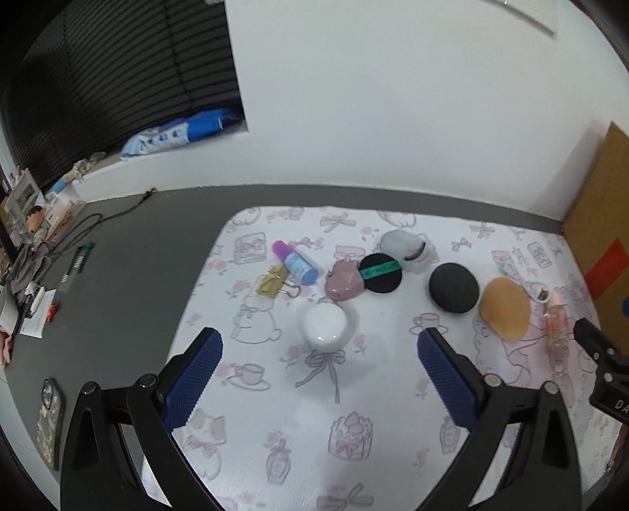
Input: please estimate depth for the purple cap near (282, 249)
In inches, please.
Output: 9.4 in
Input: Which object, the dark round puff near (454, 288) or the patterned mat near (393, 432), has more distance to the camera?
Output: the dark round puff
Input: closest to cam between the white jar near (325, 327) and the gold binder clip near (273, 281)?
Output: the white jar
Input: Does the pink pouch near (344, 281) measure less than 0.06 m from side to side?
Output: yep
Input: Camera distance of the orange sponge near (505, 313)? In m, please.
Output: 0.174 m
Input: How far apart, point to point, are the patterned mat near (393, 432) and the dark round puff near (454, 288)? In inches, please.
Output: 5.5 in
